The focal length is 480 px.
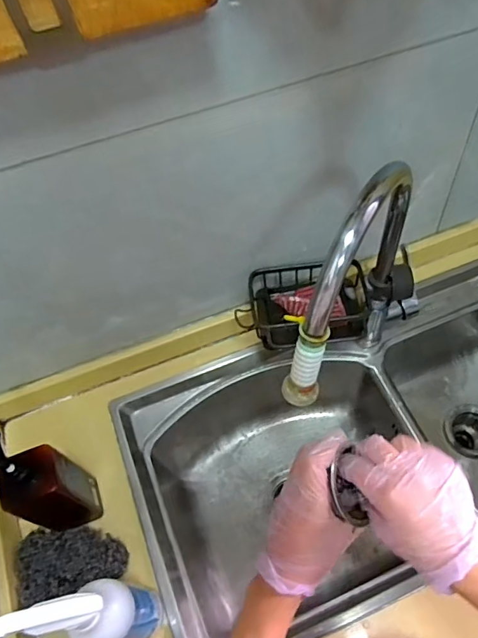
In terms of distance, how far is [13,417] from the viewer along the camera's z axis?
0.743 meters

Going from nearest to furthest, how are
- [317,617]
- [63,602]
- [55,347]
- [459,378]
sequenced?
[63,602], [317,617], [55,347], [459,378]

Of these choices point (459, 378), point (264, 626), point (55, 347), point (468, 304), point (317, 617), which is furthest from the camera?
point (459, 378)

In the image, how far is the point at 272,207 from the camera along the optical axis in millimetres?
647

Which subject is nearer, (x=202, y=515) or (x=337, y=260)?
(x=337, y=260)

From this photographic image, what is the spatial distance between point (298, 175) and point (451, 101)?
220 millimetres

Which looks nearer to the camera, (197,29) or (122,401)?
(197,29)

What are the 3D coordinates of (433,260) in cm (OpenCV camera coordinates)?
(35.4, -9.5, 84.0)

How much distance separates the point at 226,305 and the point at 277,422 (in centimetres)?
28.1

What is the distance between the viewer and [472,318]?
36.17 inches

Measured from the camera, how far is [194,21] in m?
0.451

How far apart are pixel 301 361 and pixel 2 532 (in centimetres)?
45.7

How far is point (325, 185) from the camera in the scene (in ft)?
2.113

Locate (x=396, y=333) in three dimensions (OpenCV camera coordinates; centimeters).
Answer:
(27.3, 3.4, 78.8)

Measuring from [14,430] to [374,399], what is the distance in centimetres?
56.0

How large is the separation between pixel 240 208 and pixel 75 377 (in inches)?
14.27

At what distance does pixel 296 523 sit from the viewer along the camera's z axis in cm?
37.4

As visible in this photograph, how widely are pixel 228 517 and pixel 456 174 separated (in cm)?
66.9

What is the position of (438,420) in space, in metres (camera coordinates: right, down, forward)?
(0.385, 0.202, 0.853)

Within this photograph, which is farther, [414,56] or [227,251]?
[227,251]

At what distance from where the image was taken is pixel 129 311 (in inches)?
27.39

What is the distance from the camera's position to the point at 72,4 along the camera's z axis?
0.376 m

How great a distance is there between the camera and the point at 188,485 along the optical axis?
0.825 meters
